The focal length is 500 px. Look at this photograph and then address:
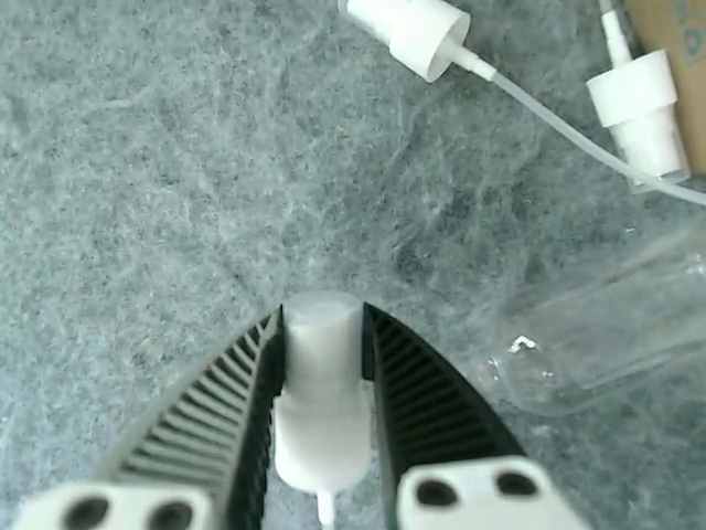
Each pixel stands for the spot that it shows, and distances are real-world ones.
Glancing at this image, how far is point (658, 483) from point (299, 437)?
0.434 ft

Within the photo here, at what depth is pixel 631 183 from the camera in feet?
0.53

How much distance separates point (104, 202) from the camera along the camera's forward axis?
17.0 cm

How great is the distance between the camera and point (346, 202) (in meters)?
0.17

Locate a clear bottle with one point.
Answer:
(618,332)

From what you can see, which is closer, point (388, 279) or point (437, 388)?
point (437, 388)

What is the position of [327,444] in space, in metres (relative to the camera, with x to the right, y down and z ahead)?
(-0.004, 0.047, 0.128)

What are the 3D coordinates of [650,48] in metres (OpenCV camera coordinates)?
(0.093, -0.065, 0.152)

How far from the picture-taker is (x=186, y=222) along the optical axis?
0.17 m

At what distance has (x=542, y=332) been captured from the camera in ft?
0.55

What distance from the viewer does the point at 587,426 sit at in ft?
0.56

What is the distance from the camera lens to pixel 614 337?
0.17m

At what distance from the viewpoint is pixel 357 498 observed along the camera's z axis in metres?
0.18

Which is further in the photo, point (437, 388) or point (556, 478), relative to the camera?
point (556, 478)

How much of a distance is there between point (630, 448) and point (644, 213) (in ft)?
0.26

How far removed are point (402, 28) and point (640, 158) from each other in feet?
0.28

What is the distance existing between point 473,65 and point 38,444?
0.20m
